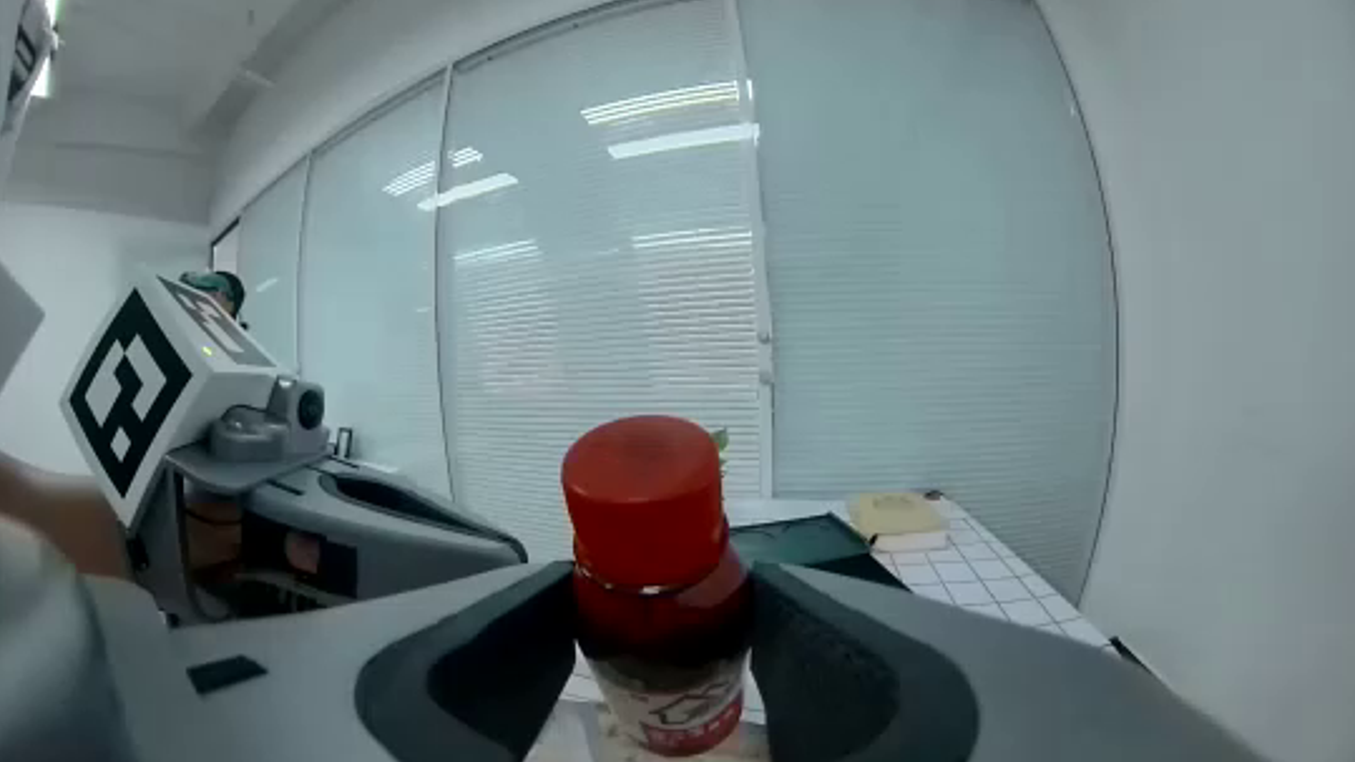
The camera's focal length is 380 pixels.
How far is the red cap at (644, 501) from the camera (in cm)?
8.9
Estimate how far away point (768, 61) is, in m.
0.901
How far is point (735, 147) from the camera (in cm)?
94.8
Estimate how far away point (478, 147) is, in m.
1.157
